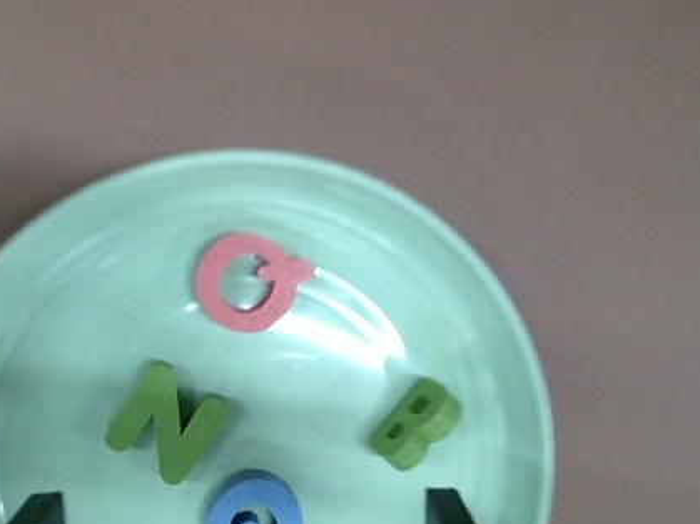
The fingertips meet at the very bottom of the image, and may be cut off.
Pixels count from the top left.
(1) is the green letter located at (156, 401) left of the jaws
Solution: yes
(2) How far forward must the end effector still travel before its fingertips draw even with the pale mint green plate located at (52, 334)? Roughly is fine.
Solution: 36 millimetres
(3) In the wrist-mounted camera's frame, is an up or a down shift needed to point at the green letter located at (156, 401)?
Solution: up
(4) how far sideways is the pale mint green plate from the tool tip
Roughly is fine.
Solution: 60 millimetres to the left
